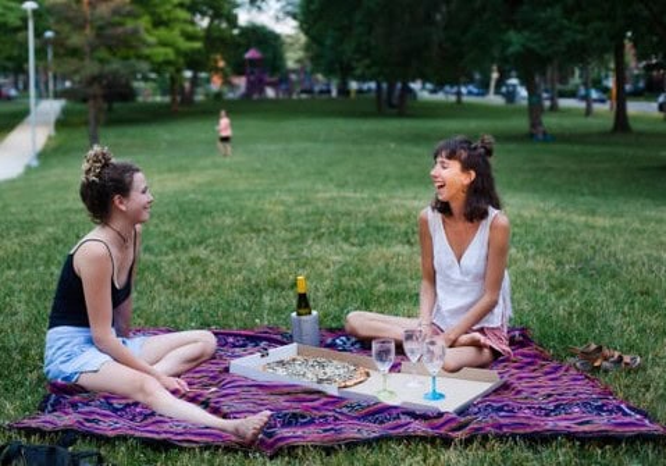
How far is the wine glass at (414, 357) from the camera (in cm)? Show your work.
Opposite edges: (413, 329), (413, 387)
Physical size ≈ 30.8 cm
Size in the image = 387 - 329 = 58 px
Focal length ≈ 930 px
Depth = focal length * physical size / size in the image = 930 * 30.8 / 58 = 493.9 cm
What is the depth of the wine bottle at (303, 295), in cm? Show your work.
Opposite edges: (303, 275), (303, 316)
Physical size ≈ 26.2 cm
Size in the image = 316 - 275 = 41 px
Depth = focal length * physical size / size in the image = 930 * 26.2 / 41 = 594.3 cm
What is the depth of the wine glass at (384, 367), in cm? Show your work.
Opposite edges: (383, 338), (383, 400)
Physical size ≈ 31.1 cm
Size in the image = 400 - 338 = 62 px
Depth = focal length * physical size / size in the image = 930 * 31.1 / 62 = 466.5 cm
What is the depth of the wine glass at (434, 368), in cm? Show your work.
Opposite edges: (434, 337), (433, 401)
Physical size ≈ 32.6 cm
Size in the image = sqrt((434 - 433)^2 + (401 - 337)^2) = 64 px
Depth = focal length * physical size / size in the image = 930 * 32.6 / 64 = 473.7 cm
